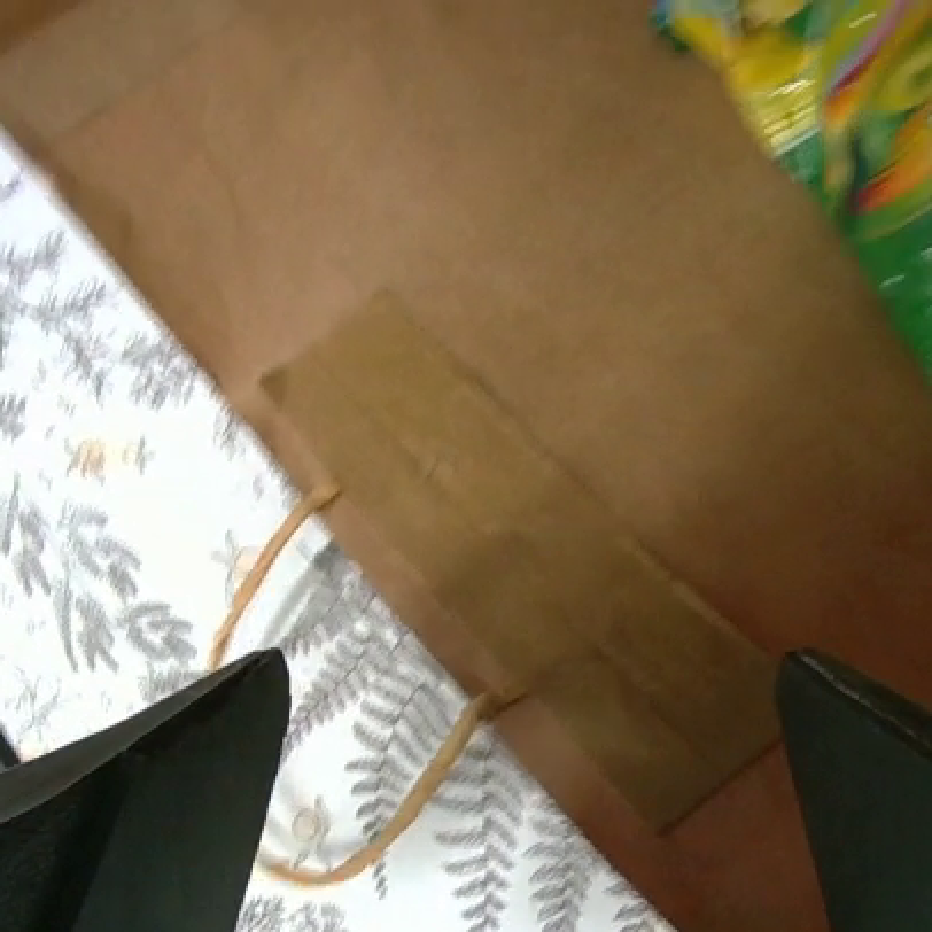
**How far are the fingers' ends from the beige handle near (485,705)? Use a full sentence.**
From the fingertips, the distance to the beige handle near (485,705) comes to 8.3cm.

